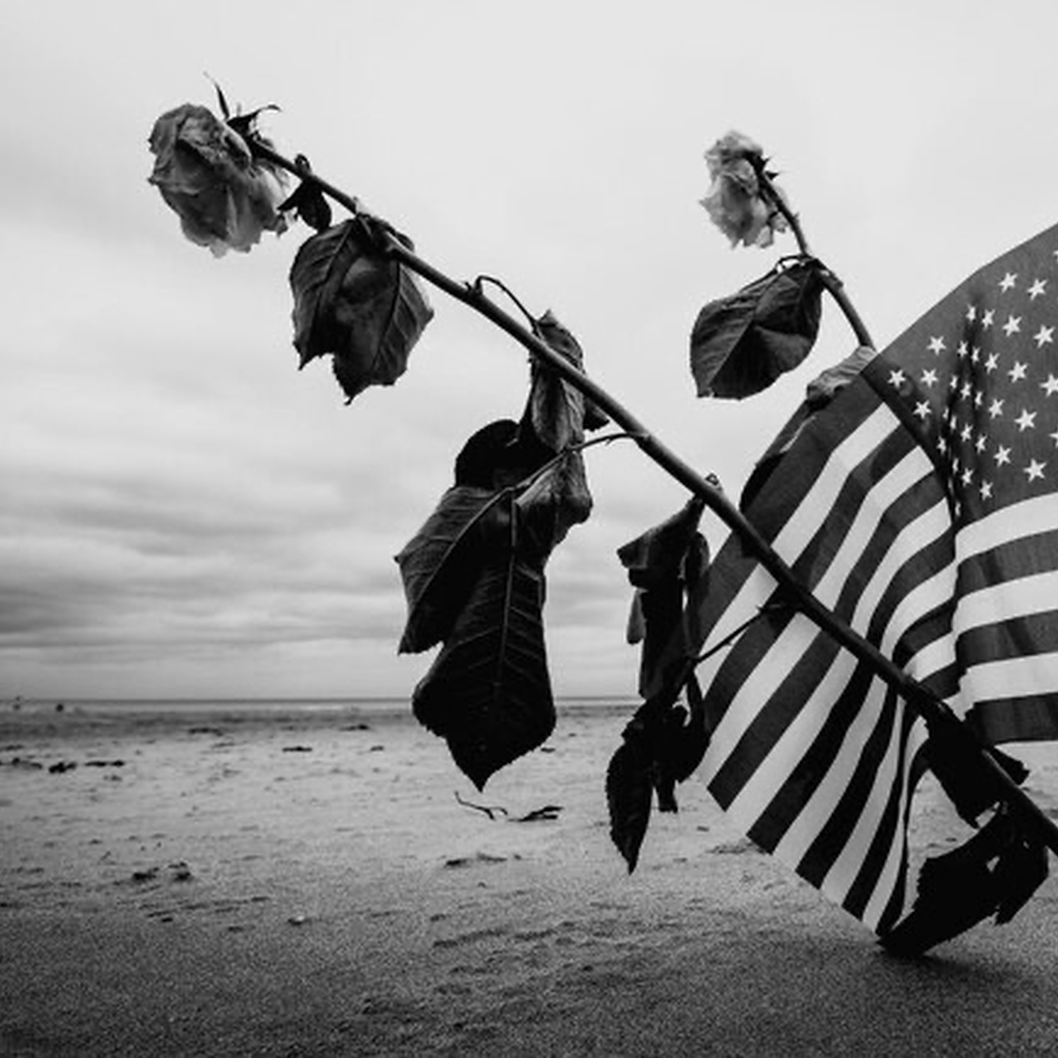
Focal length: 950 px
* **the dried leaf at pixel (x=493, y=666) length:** 3.8 inches
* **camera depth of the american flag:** 15.2 inches
